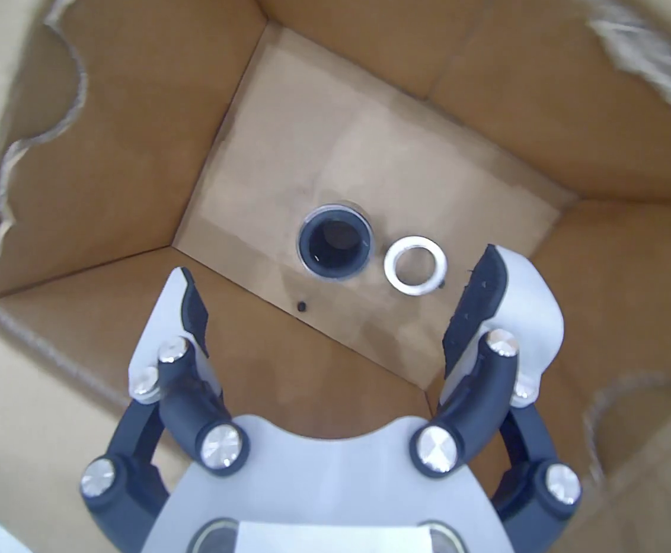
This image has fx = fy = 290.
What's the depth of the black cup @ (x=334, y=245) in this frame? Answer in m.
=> Somewhere near 0.230 metres.
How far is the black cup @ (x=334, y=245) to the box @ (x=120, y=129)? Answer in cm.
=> About 15.7 centimetres.
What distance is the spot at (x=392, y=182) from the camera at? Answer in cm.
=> Roughly 22.9 centimetres from the viewpoint.
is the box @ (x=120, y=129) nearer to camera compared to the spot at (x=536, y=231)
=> yes
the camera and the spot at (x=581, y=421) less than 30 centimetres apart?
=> yes
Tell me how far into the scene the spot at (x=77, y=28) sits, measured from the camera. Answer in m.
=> The depth is 0.101 metres.
